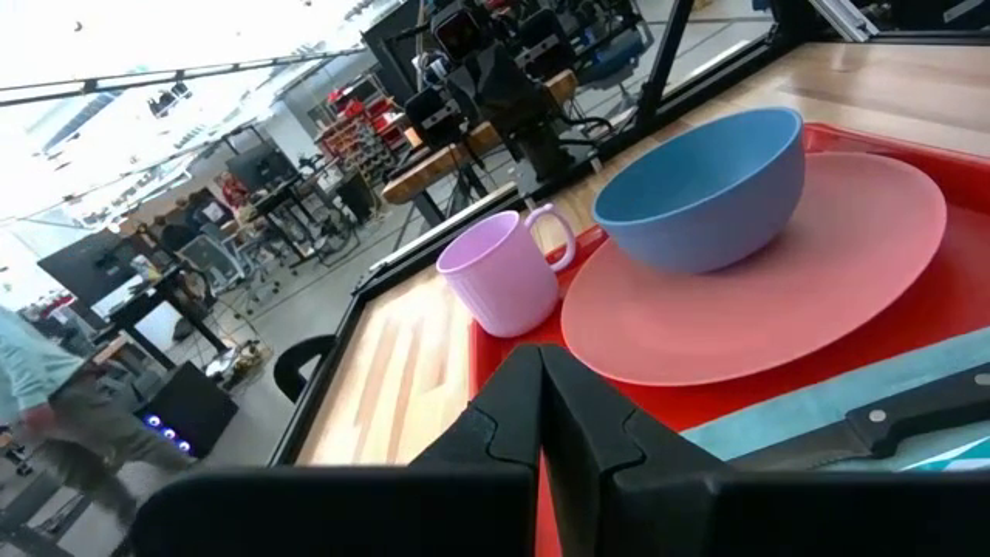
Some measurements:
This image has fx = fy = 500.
(1) I want to know the distance between the gripper fingertips and the black-handled knife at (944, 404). Use mm. Number only.
Solution: 204
